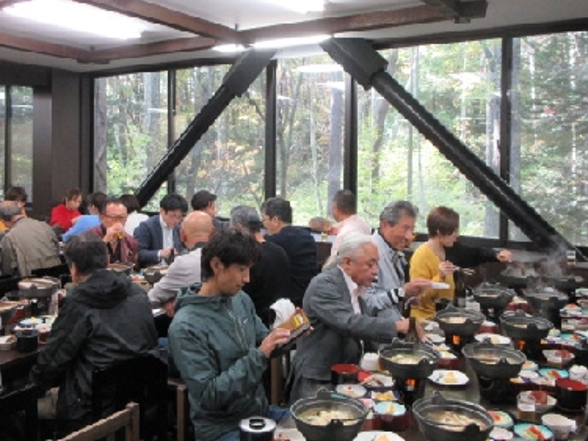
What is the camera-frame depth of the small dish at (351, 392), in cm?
238.1
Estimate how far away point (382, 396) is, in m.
2.352
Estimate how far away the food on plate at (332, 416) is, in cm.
203.7
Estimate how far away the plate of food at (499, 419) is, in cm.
219.5
